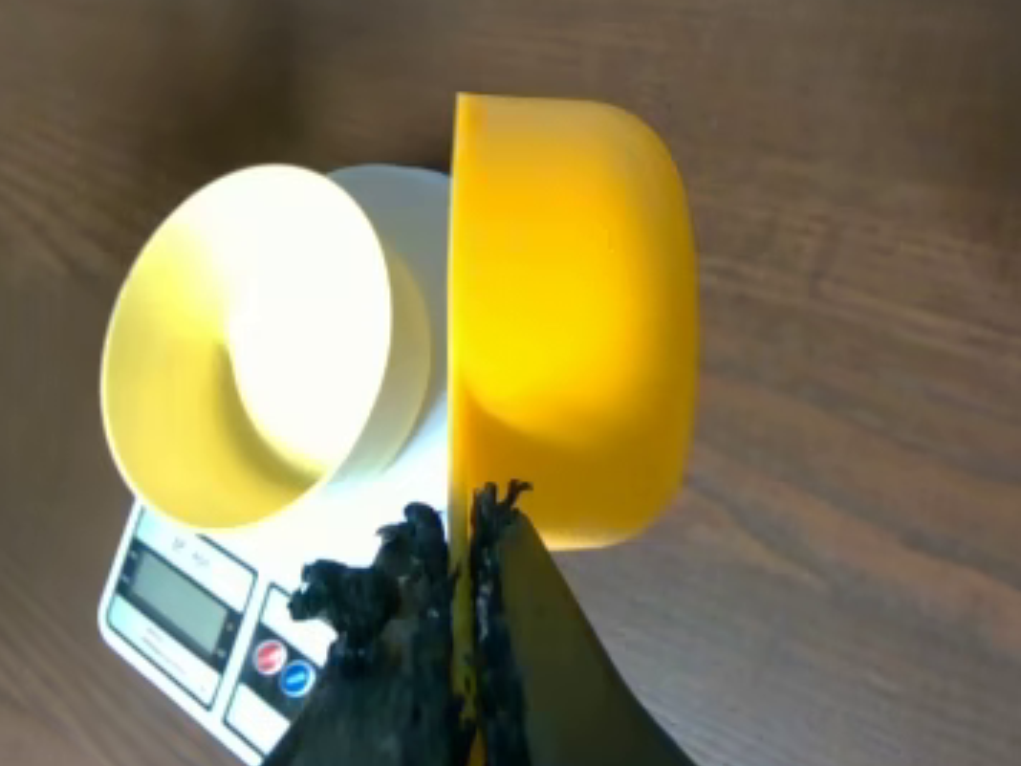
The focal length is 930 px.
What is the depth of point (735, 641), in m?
0.276
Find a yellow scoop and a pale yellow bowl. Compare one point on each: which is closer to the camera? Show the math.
Yellow scoop: at (572, 248), depth ~ 11.1 cm
Pale yellow bowl: at (265, 339), depth ~ 34.3 cm
Depths: 11.1 < 34.3
Closer to the camera: yellow scoop
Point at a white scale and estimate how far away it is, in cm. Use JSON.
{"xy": [196, 623], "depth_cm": 35.1}
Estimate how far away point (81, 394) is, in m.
0.444
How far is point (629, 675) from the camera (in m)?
0.288
